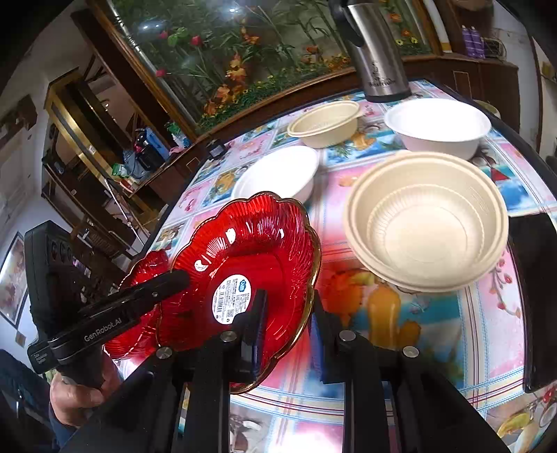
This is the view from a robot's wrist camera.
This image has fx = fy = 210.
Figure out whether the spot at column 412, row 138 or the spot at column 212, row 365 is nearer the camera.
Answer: spot at column 212, row 365
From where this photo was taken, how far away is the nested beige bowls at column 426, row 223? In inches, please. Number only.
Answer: 7.0
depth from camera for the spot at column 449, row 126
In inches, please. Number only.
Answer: 8.3
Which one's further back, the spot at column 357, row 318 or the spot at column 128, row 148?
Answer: spot at column 128, row 148
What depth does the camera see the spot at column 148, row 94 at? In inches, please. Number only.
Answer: 47.2
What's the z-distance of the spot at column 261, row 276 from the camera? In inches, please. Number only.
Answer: 6.5
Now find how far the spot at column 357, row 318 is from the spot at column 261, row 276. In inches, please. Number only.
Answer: 3.4
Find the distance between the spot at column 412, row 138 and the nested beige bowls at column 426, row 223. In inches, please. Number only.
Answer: 3.9
